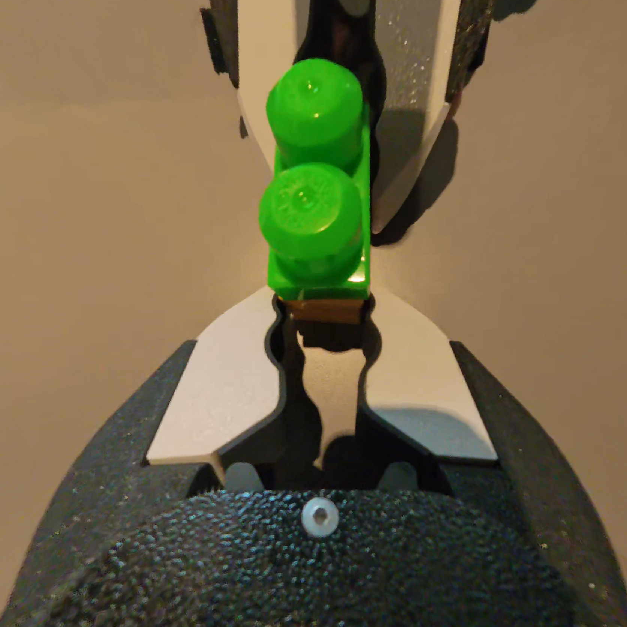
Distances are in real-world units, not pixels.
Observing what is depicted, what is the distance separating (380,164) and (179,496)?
123 mm

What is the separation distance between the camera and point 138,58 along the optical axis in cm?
19.5

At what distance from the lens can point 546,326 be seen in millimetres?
134

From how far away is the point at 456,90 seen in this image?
0.104 m

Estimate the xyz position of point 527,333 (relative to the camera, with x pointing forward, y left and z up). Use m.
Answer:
(0.135, -0.099, -0.009)

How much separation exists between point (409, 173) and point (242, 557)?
129 mm

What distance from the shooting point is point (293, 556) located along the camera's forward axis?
0.045 m

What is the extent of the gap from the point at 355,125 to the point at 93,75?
213 mm

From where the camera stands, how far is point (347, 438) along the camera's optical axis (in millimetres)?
134

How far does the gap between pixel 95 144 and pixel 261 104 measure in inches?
5.02

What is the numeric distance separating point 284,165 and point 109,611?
106 millimetres

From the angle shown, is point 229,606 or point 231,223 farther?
point 231,223

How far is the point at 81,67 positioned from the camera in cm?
19.8

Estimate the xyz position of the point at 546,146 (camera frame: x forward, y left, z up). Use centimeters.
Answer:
(15.3, -12.3, 8.8)

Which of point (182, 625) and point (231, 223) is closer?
point (182, 625)

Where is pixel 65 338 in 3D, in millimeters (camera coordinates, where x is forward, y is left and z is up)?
(159, 125, -13)

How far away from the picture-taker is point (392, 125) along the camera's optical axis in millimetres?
111

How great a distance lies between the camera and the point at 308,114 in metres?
0.078

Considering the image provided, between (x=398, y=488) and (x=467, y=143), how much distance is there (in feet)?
0.574

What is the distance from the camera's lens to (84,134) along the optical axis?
0.186 m

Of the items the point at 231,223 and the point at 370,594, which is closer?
the point at 370,594
